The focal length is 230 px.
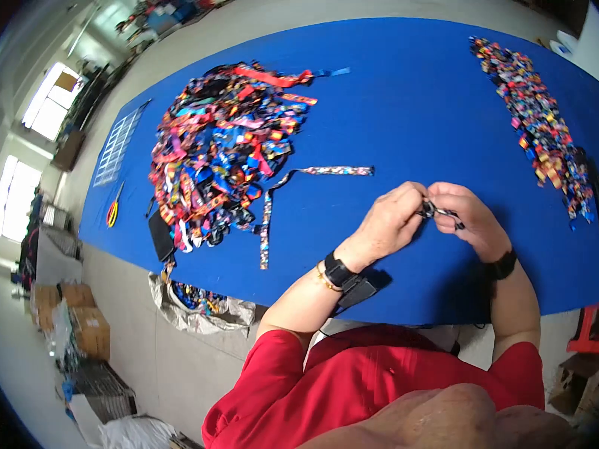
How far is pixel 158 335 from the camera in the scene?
1.522 m

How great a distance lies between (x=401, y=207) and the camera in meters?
0.285

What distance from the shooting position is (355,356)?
282 millimetres

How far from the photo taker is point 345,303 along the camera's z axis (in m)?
0.359

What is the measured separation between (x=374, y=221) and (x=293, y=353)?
237 millimetres

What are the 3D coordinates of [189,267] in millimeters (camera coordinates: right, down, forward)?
(-294, 116, 555)

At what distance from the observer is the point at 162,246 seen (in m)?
0.588

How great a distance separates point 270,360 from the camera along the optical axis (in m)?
0.286

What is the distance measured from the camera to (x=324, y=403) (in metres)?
0.205

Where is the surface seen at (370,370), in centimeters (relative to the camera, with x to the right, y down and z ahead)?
(9.1, 19.4, 24.8)

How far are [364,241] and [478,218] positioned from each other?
178 millimetres

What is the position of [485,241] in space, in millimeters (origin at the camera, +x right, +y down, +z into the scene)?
(279, 28, 262)

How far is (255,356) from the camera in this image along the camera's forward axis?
0.306 metres

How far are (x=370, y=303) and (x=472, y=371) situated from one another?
23.8cm

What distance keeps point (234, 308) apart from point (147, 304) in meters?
1.035

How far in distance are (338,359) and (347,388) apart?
0.185ft

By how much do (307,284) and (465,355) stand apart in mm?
1033

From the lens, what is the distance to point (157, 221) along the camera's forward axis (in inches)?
24.16
